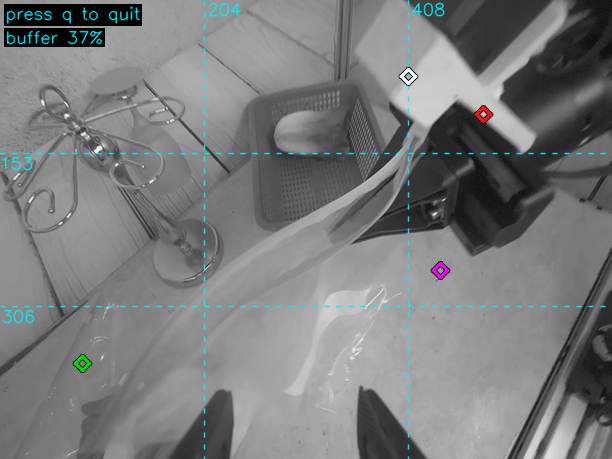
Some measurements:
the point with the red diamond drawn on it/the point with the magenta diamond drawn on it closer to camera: point with the red diamond drawn on it
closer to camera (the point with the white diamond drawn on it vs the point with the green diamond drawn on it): point with the white diamond drawn on it
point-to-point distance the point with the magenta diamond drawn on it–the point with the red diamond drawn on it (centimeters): 44
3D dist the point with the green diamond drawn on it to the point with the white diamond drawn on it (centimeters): 62
